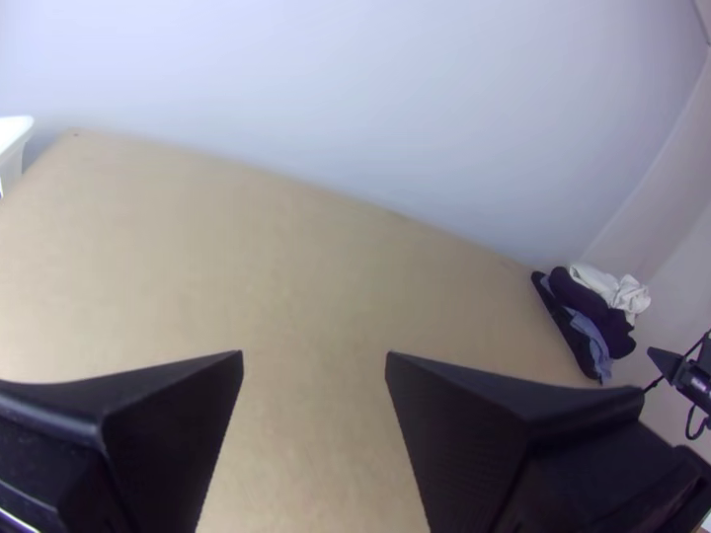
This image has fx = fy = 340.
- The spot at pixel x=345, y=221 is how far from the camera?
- Along the camera's viewing axis, the spot at pixel x=345, y=221 is 522 mm out.
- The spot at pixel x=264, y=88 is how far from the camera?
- Along the camera's viewing axis, the spot at pixel x=264, y=88 is 525 mm out.
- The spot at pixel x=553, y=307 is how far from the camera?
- Along the camera's viewing axis, the spot at pixel x=553, y=307 is 701 mm out.
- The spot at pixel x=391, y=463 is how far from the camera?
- Along the camera's viewing axis, the spot at pixel x=391, y=463 is 267 mm out.
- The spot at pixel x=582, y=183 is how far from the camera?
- Along the camera's viewing axis, the spot at pixel x=582, y=183 is 835 mm out.
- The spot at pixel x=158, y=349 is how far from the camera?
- Along the camera's viewing axis, the spot at pixel x=158, y=349 is 235 mm out.
